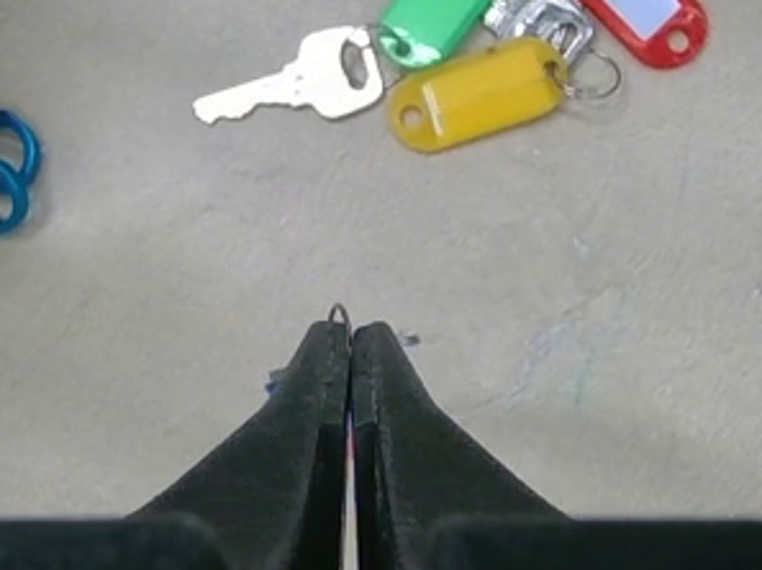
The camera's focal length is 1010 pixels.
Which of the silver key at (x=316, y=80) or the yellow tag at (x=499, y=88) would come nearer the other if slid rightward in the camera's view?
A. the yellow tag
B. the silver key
B
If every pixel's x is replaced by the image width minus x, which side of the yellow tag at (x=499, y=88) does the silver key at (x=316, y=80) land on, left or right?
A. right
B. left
A
